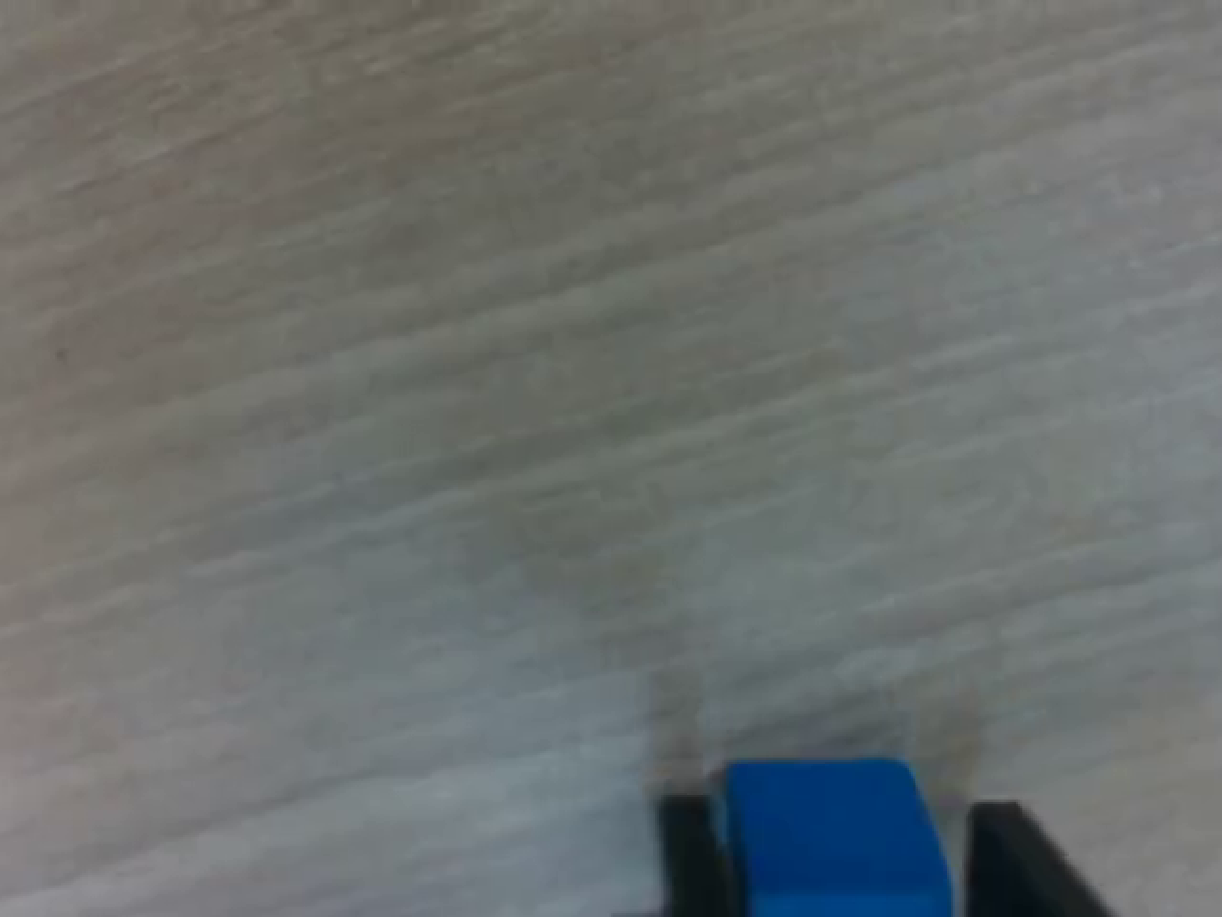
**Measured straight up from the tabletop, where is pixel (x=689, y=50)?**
Roughly 0 millimeters

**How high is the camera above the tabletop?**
Roughly 135 millimeters

